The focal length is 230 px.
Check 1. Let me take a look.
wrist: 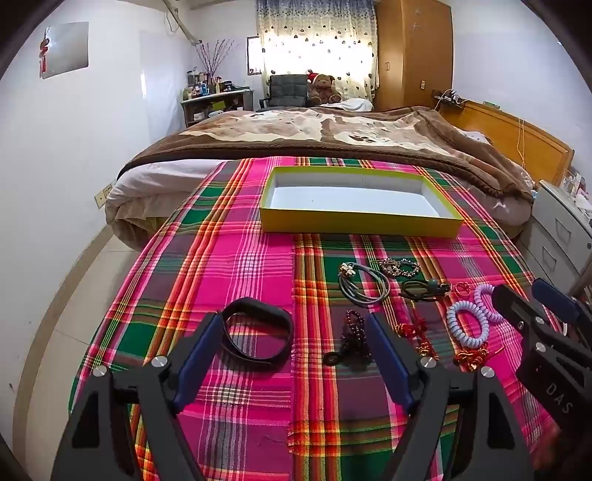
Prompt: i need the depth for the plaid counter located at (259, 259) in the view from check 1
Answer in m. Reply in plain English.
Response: Approximately 0.242 m.

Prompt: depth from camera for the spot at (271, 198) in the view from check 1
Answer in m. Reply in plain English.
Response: Around 0.332 m.

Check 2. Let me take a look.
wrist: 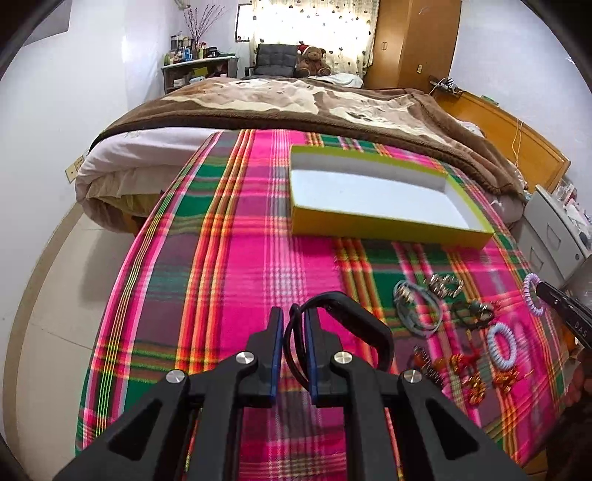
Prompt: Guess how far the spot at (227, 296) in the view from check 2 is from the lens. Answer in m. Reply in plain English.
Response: That's 0.166 m.

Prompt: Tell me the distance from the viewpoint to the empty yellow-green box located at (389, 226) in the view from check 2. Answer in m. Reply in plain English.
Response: I'd estimate 0.207 m.

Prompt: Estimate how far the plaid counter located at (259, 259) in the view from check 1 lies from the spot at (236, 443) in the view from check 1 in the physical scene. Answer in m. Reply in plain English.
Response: Just about 0.179 m.

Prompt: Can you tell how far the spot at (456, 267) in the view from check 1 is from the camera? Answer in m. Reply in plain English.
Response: Roughly 0.227 m from the viewpoint.

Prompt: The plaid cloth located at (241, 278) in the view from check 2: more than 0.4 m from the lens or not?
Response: no

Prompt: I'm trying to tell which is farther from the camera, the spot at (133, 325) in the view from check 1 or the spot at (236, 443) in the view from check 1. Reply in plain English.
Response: That would be the spot at (133, 325) in the view from check 1.

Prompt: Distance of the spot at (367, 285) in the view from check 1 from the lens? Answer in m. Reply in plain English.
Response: Somewhere near 0.215 m.

